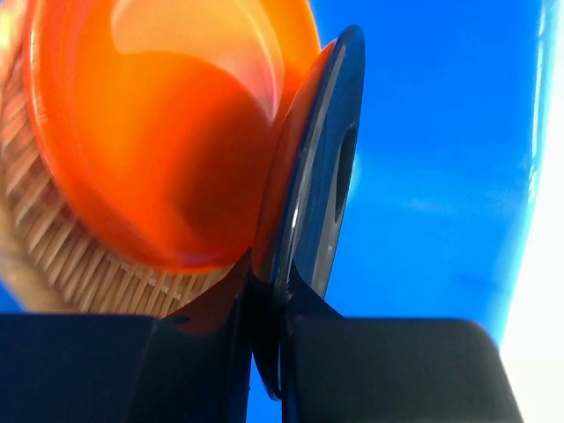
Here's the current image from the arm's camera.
(1) Give me the range from the camera to the orange plate at (x=159, y=132).
Solution: Roughly 12.9cm from the viewpoint.
(2) Estimate, in the real 3D scene, the distance from the orange plate at (x=159, y=132) to the woven plate at (x=70, y=256).
Solution: Just about 5.3cm.
(3) Of point (x=196, y=276) and point (x=31, y=166), which sits deeper in the scene?
Solution: Point (x=196, y=276) is the farther one.
(4) What's the spatial distance between point (x=31, y=166) and point (x=354, y=261)?
Solution: It's about 20.7cm.
